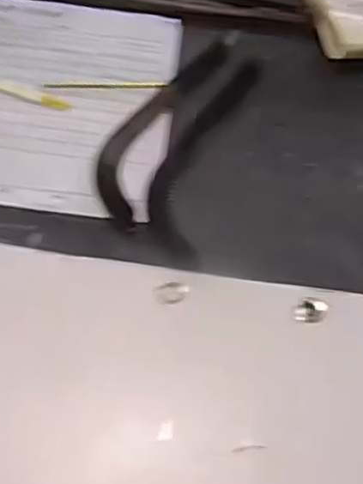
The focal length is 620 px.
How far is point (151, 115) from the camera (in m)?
0.442
